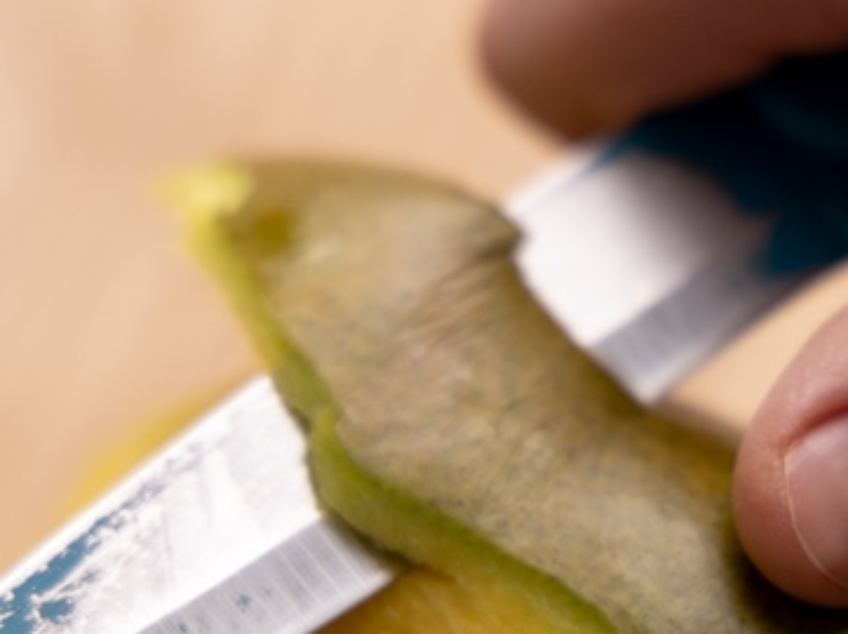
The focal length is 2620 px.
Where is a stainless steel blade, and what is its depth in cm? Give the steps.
Position in the image: (644, 261)
Opposite edges: (520, 191), (752, 322)
Size in the image = sqrt((752 - 520)^2 + (322 - 191)^2) = 266 px
True size ≈ 2.4 cm
Depth = focal length * true size / size in the image = 2620 * 2.4 / 266 = 23.6 cm
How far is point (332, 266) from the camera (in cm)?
20.9
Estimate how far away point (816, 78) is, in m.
0.244
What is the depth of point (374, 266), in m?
0.208
